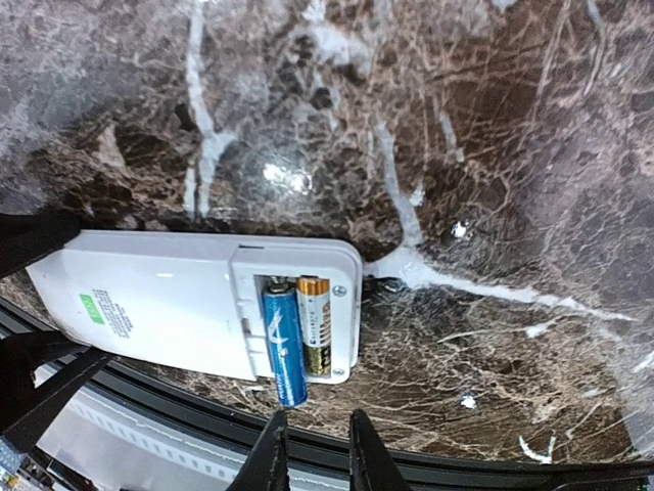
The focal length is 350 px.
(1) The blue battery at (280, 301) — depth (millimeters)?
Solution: About 99 mm.
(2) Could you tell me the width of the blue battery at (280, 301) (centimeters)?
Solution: Close to 1.0 cm.
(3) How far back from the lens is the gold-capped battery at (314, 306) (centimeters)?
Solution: I'd estimate 9.9 cm.
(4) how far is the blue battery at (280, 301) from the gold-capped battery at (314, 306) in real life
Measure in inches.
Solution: Straight line: 0.4 in.
